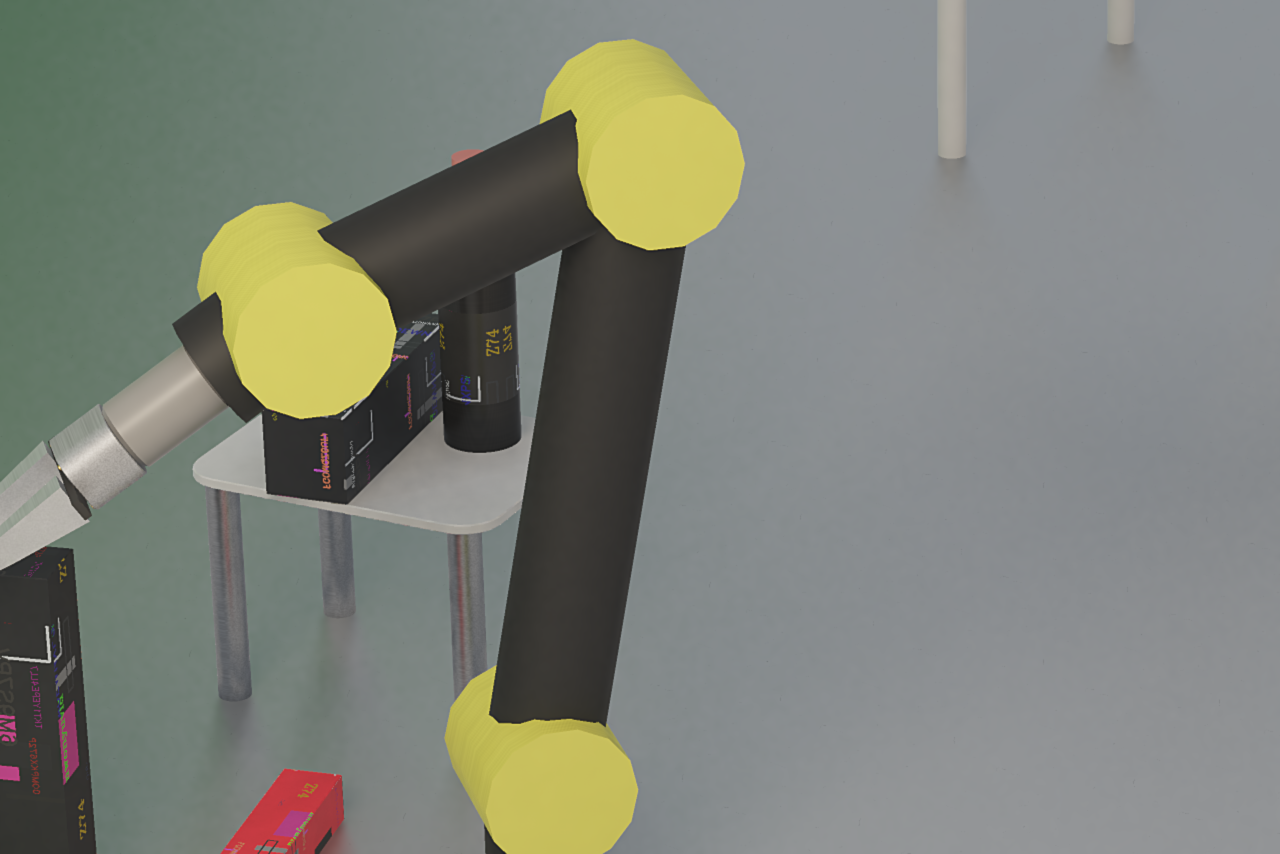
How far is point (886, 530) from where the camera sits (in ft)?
13.759

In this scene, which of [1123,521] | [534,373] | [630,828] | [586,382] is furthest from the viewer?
[534,373]

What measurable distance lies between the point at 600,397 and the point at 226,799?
1.898 ft

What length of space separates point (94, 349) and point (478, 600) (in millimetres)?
903

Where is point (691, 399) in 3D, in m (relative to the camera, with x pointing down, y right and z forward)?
(-0.024, 0.045, 4.456)

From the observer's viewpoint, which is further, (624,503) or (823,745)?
(823,745)

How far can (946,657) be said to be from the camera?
3.973 m

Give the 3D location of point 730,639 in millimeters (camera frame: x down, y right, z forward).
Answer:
(168, 72, 4012)

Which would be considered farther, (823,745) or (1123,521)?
(1123,521)

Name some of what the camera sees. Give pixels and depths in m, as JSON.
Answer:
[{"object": "box", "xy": [359, 431], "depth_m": 3.805}]

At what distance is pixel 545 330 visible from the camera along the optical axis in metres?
4.610

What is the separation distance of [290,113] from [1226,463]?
1.258 metres

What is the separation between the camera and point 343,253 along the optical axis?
3.291m

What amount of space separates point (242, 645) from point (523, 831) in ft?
1.703

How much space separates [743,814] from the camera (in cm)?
374.2

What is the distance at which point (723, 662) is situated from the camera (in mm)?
3975

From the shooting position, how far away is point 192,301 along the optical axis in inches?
184.87

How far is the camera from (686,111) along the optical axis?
10.805 ft
